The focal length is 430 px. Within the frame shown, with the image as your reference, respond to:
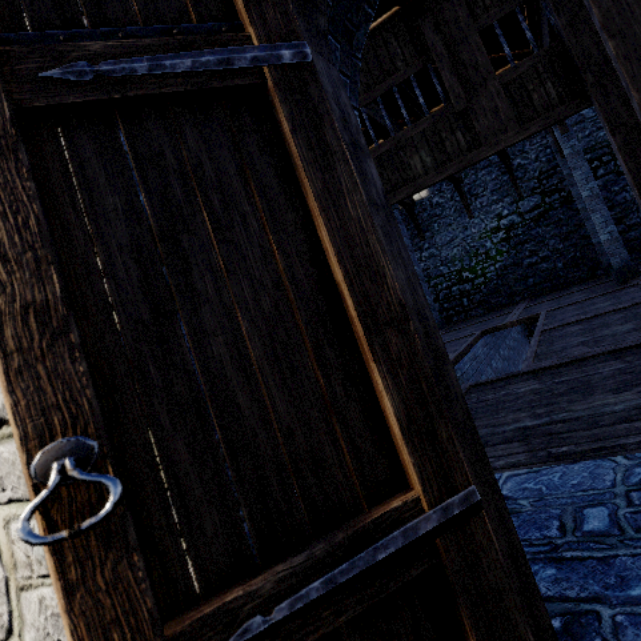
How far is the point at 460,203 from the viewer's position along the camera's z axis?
1776 centimetres

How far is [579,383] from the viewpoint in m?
4.14

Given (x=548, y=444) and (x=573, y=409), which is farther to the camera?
(x=573, y=409)

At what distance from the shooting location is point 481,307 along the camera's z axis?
17995mm

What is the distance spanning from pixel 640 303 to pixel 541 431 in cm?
523

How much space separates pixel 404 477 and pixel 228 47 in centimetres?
108

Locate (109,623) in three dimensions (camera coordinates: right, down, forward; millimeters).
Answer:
(-344, 491, 755)

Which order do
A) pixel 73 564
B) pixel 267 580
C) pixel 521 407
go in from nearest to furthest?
pixel 73 564, pixel 267 580, pixel 521 407

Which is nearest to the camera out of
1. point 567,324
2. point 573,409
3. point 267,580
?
point 267,580

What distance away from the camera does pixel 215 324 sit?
35.7 inches

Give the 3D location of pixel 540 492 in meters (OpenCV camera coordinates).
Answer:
(1.22, 0.94, 2.42)

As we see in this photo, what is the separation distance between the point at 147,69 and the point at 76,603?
1.02 meters

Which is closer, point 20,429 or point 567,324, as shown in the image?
point 20,429

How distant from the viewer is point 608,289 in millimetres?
10307

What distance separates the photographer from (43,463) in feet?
2.45

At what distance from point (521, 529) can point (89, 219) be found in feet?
7.53

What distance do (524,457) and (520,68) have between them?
5694 millimetres

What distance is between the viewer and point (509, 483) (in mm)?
2652

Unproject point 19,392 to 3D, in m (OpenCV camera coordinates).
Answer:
(-0.52, 0.12, 0.76)

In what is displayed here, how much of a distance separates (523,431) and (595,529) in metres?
1.59

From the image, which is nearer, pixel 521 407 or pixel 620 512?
pixel 620 512

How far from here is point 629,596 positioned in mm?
1546

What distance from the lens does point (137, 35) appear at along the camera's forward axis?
36.9 inches
